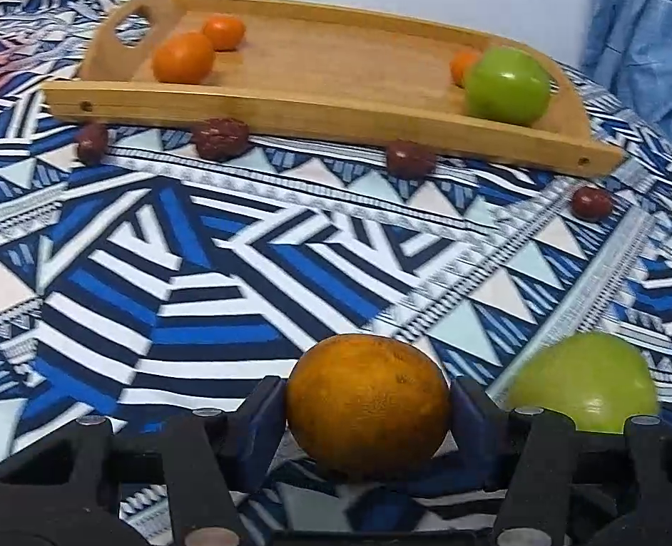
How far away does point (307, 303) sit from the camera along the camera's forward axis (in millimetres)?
221

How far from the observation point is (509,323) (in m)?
0.23

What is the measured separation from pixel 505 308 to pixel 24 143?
0.29 metres

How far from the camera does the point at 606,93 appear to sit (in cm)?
57.8

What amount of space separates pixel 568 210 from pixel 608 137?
0.18 metres

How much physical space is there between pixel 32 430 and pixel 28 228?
0.11 metres

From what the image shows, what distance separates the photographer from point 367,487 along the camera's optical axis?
6.12 inches

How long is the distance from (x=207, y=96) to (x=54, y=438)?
9.38 inches

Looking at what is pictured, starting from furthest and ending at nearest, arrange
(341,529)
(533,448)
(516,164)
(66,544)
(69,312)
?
(516,164) → (69,312) → (341,529) → (533,448) → (66,544)

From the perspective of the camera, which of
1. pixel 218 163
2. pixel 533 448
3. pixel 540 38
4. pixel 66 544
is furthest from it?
pixel 540 38

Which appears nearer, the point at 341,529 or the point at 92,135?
the point at 341,529

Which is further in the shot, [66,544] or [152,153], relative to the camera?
[152,153]

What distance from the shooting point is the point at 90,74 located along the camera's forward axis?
29.2 centimetres

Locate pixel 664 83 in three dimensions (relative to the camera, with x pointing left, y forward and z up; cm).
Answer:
(-44.0, 58.6, 25.6)

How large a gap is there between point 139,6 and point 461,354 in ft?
1.24

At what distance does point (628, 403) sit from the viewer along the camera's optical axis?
0.484ft

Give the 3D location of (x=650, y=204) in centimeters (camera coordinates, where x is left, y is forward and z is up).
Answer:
(-23.0, 33.9, 4.9)

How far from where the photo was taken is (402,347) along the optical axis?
0.14m

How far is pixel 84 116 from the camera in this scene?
0.942 feet

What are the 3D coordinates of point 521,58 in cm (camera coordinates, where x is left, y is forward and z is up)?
(-12.0, 31.3, 14.0)

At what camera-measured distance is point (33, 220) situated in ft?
0.76

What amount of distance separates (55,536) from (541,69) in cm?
35.4

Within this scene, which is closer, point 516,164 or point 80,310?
point 80,310
